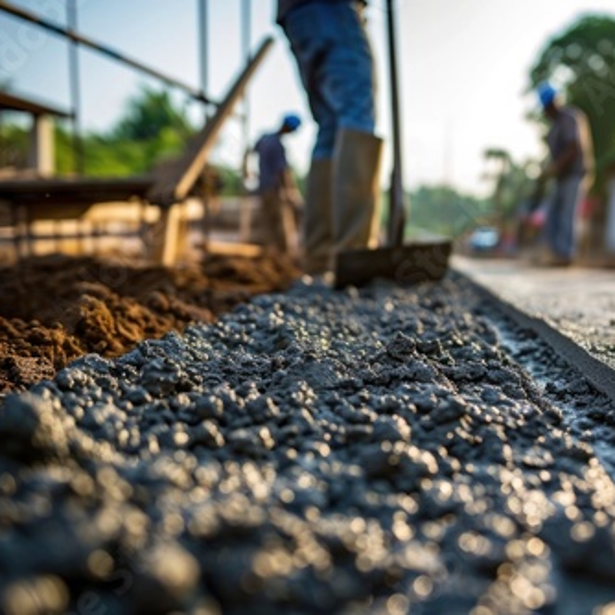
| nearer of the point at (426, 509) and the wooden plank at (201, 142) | point at (426, 509) |
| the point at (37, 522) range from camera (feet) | 5.1 |
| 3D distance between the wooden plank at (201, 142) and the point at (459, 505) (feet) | 8.6 |
